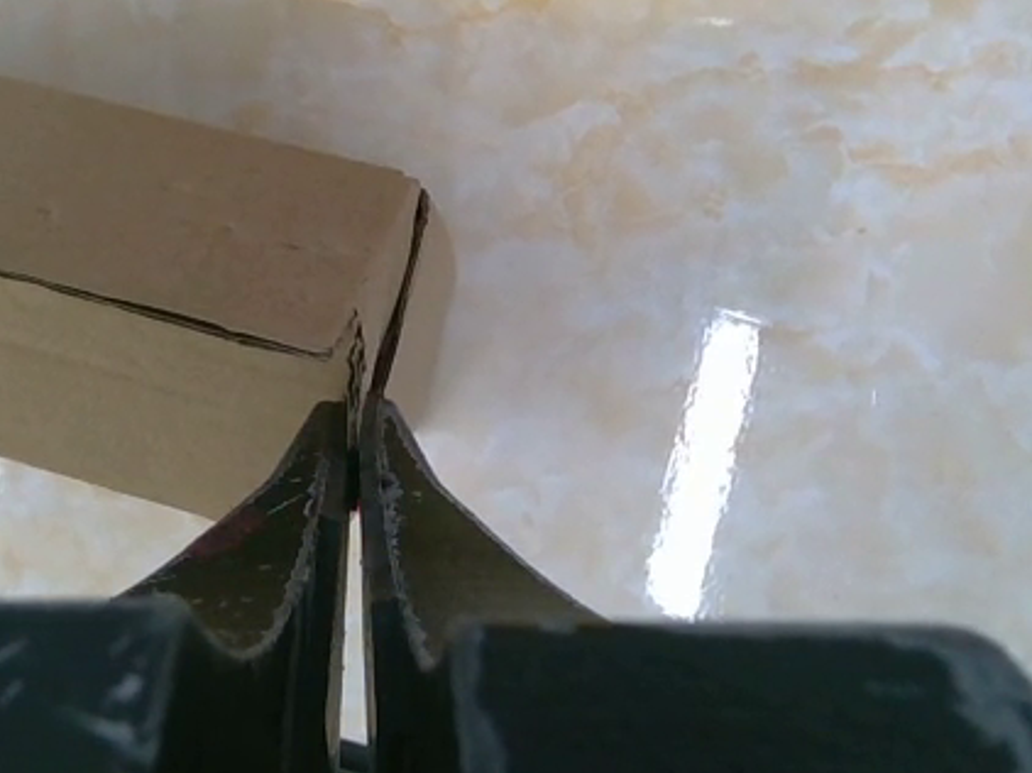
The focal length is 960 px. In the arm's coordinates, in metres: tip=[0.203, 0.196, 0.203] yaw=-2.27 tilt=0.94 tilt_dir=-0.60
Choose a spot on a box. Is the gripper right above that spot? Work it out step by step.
Box: at (106, 294)
Where the gripper would land: (434, 378)
Gap right in the picture ≈ -0.038 m
Gap up in the picture ≈ 0.019 m
Picture right, in the arm's axes = (cos(yaw), sin(yaw)) = (cos(-2.27), sin(-2.27)) = (-0.644, -0.765)
Picture up, in the arm's axes = (-sin(yaw), cos(yaw)) = (0.765, -0.644)
Move = gap right × picture right + gap up × picture up = -0.038 × (-0.644, -0.765) + 0.019 × (0.765, -0.644) = (0.039, 0.017) m
New position = tip + move = (0.203, 0.196) + (0.039, 0.017) = (0.242, 0.213) m
Distance to move = √(0.039² + 0.017²) = 0.043 m
Lined up (within 0.02 m)? 0.043 ≥ 0.02, so no
